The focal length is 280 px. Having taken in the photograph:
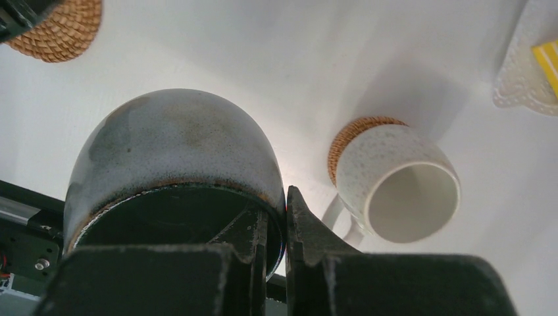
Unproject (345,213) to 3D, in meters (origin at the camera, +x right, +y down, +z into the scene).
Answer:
(0.075, 0.065, 0.334)

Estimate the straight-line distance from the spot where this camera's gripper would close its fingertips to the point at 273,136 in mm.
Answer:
150

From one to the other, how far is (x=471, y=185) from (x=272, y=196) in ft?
1.02

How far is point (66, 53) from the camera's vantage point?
0.26 m

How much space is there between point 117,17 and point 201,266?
0.938ft

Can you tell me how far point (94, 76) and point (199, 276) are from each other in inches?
11.83

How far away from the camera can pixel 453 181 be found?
0.21 metres

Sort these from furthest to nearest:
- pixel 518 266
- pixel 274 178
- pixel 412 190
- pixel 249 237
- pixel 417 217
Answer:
pixel 518 266 → pixel 412 190 → pixel 417 217 → pixel 274 178 → pixel 249 237

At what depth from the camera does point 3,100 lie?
27.1 centimetres

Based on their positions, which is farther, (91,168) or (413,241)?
(413,241)

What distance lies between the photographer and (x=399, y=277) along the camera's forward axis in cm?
3.2

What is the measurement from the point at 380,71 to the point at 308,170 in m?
0.12

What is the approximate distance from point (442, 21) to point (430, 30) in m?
0.01

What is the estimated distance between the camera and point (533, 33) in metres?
0.25

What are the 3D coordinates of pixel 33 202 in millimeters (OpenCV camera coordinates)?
(-284, 51, 320)

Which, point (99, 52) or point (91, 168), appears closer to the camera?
point (91, 168)

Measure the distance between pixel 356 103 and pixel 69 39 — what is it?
270mm

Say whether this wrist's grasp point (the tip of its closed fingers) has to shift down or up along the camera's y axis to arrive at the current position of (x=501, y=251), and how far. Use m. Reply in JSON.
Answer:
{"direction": "down", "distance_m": 0.104}

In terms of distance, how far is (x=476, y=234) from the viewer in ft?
1.16

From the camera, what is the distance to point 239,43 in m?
0.26

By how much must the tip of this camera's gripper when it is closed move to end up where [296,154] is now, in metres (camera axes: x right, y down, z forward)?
(0.017, -0.021, 0.153)

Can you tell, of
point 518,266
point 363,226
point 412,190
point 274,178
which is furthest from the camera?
point 518,266

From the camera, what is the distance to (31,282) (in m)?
0.36

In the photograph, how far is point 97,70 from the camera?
0.862ft

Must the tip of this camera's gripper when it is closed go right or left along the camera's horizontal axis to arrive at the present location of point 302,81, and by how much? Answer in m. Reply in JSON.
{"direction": "right", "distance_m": 0.022}

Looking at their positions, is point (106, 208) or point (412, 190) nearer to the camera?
point (106, 208)

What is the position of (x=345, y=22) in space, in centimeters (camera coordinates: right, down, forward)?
(5.7, -12.1, 25.2)
